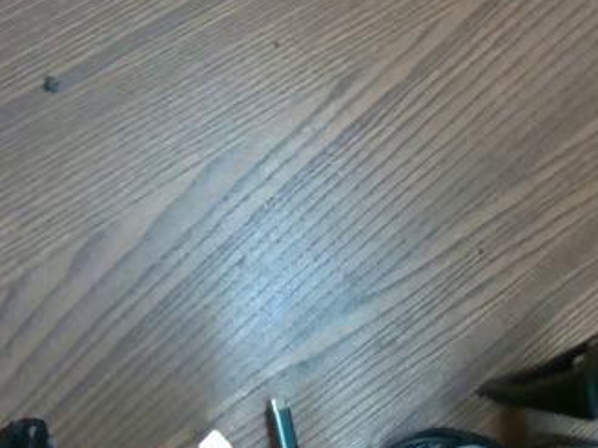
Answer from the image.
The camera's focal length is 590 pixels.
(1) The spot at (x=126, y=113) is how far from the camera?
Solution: ~36.4 cm.
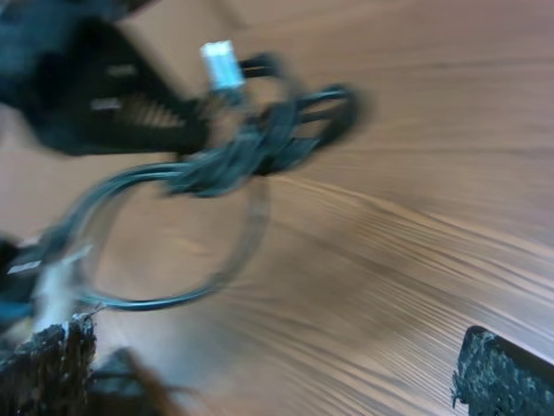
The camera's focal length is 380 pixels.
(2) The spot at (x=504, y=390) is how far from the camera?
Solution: ~7.7 cm.
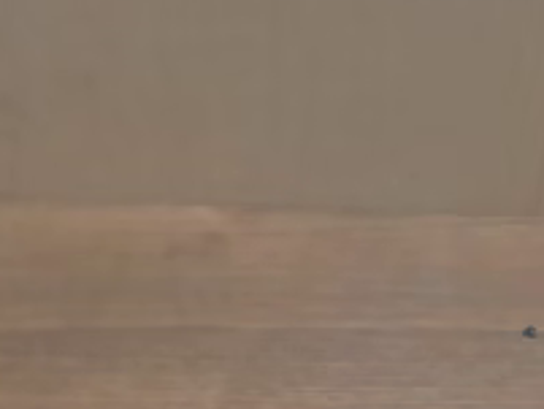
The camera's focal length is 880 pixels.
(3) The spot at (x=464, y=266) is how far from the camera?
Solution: ~54.7 cm.
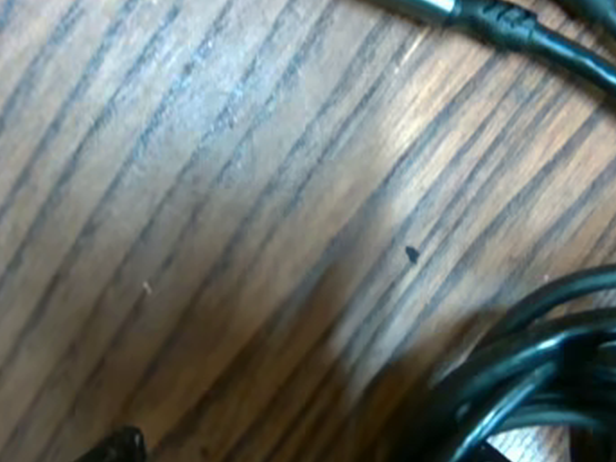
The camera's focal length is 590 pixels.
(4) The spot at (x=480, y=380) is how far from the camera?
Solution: ~8.4 cm.
